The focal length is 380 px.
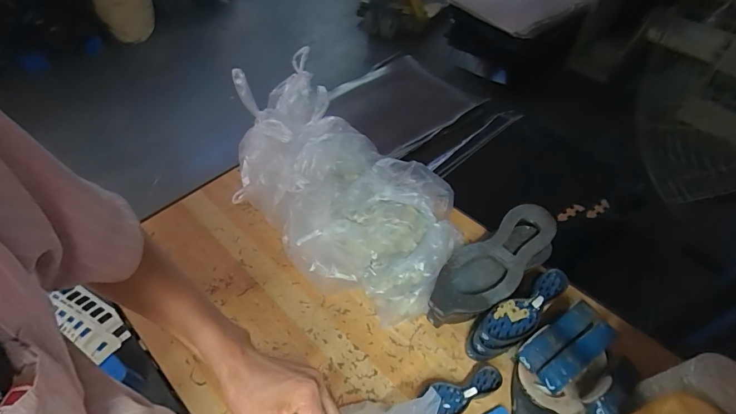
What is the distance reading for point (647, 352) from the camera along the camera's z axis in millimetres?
607

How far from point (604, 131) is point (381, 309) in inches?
50.37

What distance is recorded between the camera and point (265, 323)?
25.94 inches

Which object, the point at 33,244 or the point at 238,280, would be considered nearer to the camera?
the point at 33,244

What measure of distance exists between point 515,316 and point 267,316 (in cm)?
40.9

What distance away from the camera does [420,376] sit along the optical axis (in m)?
0.604

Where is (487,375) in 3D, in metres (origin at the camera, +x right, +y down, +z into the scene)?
(0.184, 0.258, 0.584)

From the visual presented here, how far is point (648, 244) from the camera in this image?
151.8 cm

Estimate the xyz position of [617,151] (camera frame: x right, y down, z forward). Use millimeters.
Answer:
(942, -212, 1439)

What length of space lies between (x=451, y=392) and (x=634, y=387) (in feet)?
0.816

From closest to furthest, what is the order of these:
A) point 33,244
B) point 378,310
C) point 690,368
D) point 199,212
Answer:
point 33,244 < point 690,368 < point 378,310 < point 199,212

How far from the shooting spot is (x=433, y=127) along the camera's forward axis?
1.641 m

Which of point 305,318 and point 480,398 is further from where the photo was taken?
point 305,318

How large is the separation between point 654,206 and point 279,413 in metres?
1.628

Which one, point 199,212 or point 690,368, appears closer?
point 690,368

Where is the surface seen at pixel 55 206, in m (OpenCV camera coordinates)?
(-0.235, 0.000, 0.286)

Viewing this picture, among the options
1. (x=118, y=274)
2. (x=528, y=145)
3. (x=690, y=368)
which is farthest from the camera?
(x=528, y=145)

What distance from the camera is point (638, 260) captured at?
1.557 m

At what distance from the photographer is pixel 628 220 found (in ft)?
5.002

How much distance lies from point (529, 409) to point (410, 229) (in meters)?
0.329

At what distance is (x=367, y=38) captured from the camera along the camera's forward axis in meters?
2.548

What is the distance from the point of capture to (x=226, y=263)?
731 millimetres

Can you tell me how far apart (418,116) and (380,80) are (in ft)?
1.259
